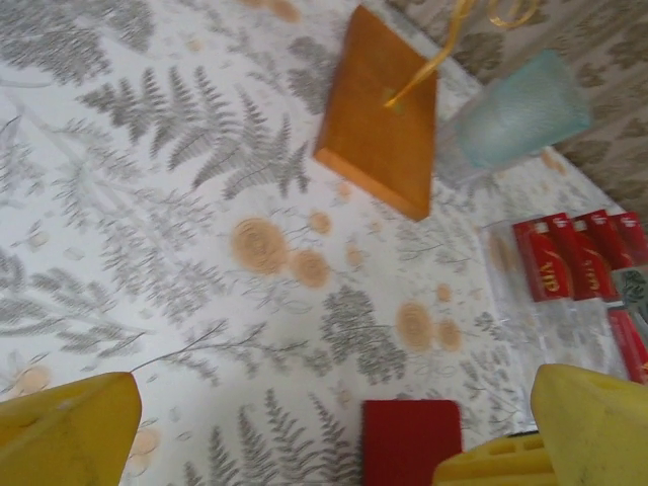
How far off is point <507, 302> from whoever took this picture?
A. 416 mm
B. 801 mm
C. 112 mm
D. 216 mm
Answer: A
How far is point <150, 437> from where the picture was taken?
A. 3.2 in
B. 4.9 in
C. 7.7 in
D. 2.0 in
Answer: C
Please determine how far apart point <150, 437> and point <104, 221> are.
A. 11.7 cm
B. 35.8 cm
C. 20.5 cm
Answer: A
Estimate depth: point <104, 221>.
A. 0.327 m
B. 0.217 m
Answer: B
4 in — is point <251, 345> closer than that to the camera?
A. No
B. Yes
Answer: A
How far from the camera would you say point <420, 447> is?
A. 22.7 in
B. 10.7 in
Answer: B
